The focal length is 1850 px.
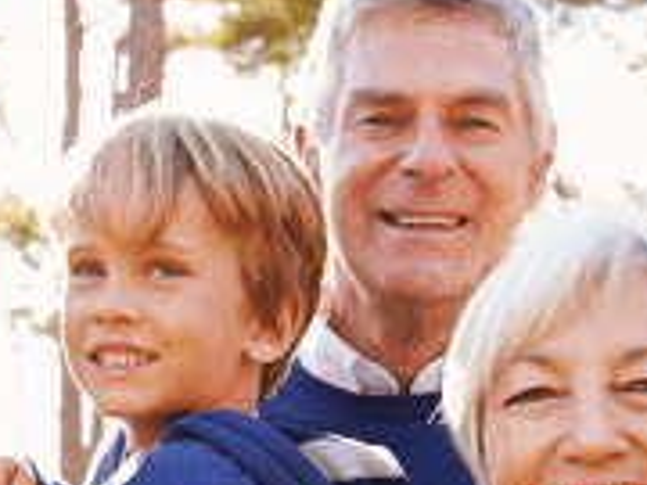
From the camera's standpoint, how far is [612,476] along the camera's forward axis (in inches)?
107

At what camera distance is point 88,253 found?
301 cm

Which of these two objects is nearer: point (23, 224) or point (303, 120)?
point (303, 120)

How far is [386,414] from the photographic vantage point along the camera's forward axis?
3824 mm

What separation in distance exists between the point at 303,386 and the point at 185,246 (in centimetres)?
100

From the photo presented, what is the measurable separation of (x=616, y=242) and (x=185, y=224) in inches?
25.8

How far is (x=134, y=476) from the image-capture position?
255 centimetres

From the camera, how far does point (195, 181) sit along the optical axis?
9.73 feet

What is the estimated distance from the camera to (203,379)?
295 centimetres

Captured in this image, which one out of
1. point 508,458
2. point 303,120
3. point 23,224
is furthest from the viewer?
point 23,224

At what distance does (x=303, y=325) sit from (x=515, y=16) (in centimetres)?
134

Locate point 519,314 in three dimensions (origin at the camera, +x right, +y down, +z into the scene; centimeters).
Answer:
(28, 11, 281)

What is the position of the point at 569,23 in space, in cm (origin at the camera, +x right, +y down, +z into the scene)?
(270, -246, 2166)

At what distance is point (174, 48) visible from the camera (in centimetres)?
1857

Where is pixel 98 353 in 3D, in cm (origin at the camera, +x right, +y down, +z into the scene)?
(-36, 18, 297)

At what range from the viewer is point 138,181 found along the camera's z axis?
9.67ft

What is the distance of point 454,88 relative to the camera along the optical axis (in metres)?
4.10

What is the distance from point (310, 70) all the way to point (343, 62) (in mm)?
233

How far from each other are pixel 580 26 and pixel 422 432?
18350mm

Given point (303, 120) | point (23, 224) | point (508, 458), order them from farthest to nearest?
point (23, 224) → point (303, 120) → point (508, 458)

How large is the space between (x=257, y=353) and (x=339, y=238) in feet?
3.71
